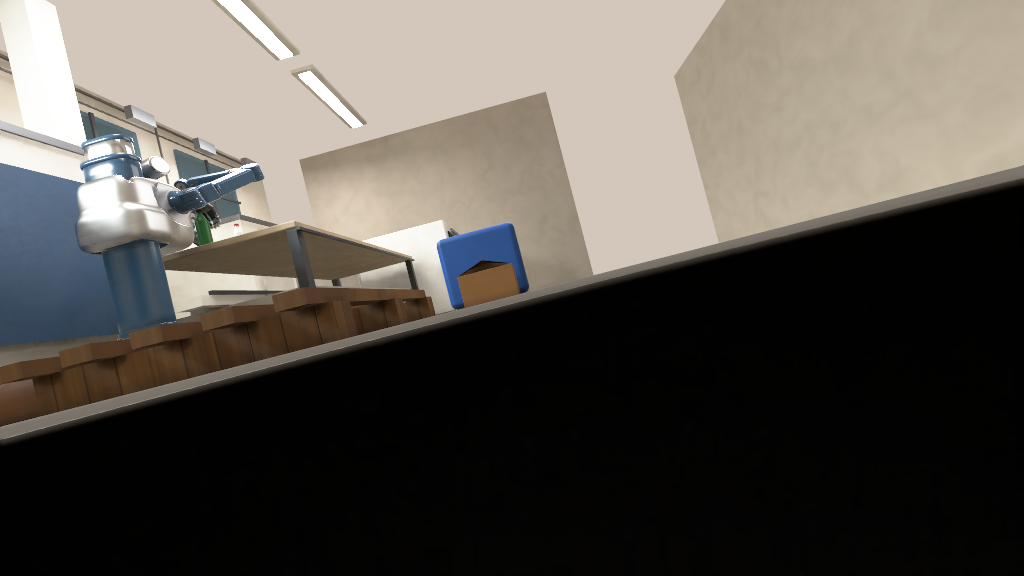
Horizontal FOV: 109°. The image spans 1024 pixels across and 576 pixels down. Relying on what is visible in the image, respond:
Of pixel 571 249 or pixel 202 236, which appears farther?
pixel 571 249

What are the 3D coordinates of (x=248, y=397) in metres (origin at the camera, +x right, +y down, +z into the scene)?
(-0.401, 0.167, 0.562)

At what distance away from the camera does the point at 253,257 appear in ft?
9.566

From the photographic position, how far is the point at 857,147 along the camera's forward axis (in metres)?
4.233

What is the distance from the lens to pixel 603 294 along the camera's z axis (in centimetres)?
87.8

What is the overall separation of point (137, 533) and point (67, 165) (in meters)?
4.157

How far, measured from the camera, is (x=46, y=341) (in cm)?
234.1

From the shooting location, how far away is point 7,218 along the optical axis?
227.6cm

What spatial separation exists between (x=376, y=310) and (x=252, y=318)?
462 millimetres

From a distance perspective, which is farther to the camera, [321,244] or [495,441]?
[321,244]

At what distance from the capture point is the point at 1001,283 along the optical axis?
171 millimetres

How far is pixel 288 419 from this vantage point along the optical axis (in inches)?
11.39

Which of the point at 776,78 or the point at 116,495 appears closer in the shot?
the point at 116,495

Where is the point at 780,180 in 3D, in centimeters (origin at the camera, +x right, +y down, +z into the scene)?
(401.1, -160.6, 551.8)

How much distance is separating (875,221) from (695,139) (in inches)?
297.27

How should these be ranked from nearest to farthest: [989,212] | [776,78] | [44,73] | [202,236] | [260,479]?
[260,479] → [989,212] → [202,236] → [44,73] → [776,78]

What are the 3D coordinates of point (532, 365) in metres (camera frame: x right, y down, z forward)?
(0.014, 0.054, 0.257)

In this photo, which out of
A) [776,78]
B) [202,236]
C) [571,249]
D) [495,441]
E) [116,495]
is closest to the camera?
[495,441]

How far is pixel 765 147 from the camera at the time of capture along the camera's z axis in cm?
564.9

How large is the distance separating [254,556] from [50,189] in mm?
4005

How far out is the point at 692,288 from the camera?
497 millimetres

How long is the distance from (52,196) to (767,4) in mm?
7693

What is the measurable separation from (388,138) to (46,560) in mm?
8818
